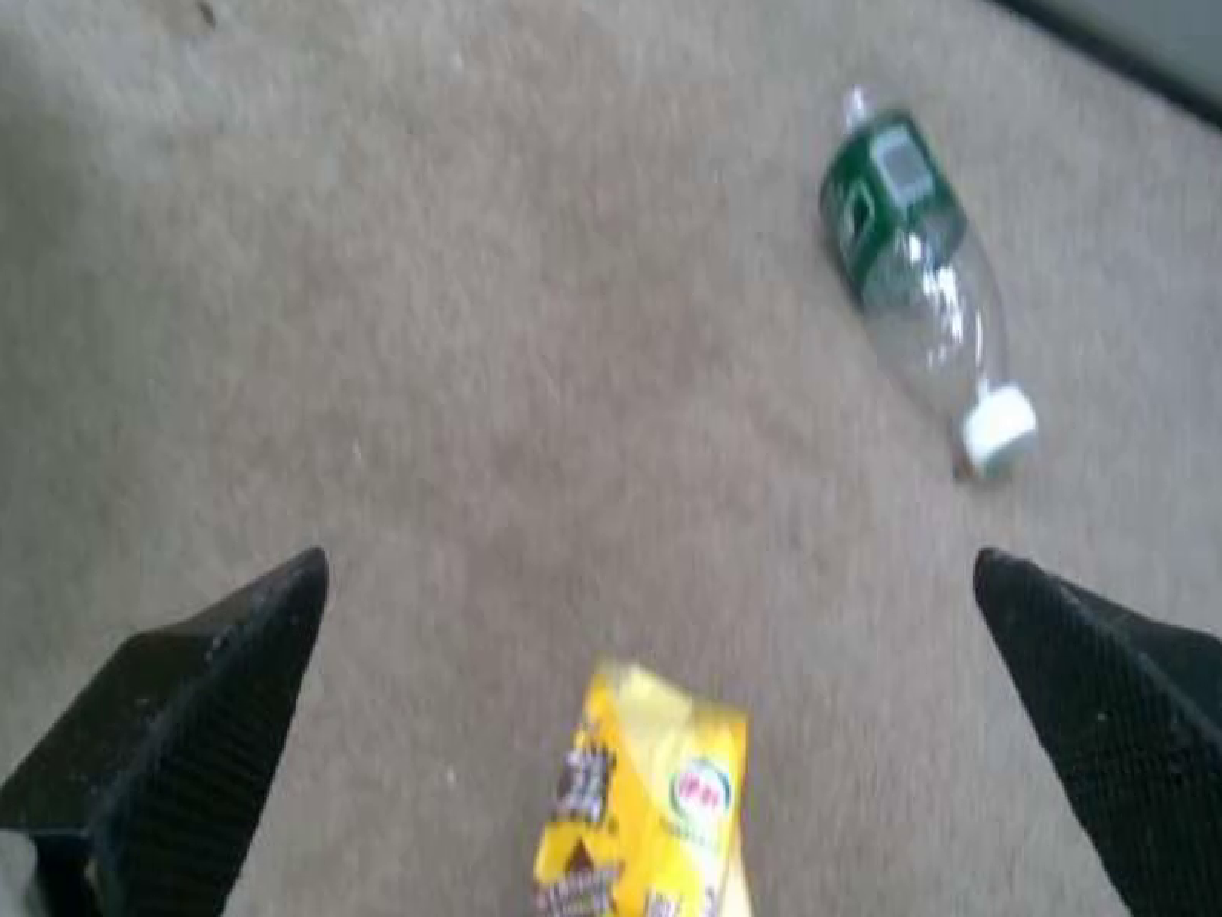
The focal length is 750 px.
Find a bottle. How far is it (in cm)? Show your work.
Pixel: (912, 257)
Edges: (861, 306), (984, 255)
Size in the image = sqrt((984 - 861)^2 + (306 - 255)^2) = 133 px
Physical size ≈ 6.7 cm
Depth = focal length * physical size / size in the image = 750 * 6.7 / 133 = 37.8 cm
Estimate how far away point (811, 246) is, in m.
0.409
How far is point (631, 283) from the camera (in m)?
0.365
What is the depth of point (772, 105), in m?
0.461
